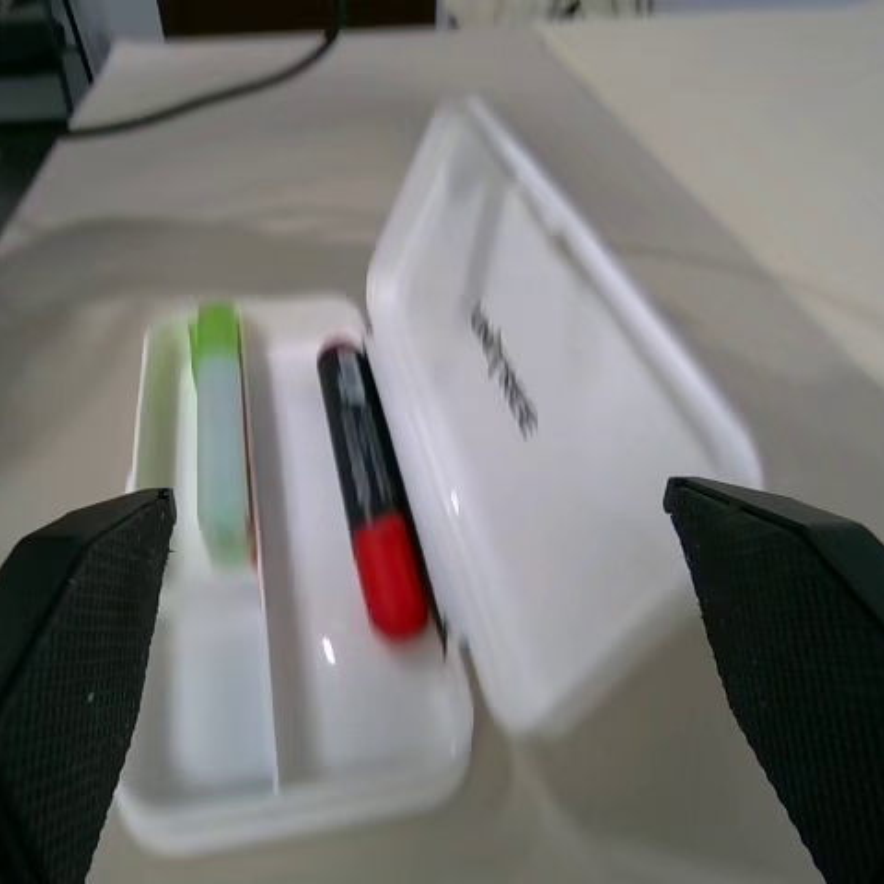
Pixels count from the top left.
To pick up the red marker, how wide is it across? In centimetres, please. The width of the red marker is 1.9 cm.
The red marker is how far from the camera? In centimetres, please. The red marker appears at a camera distance of 21.3 cm.
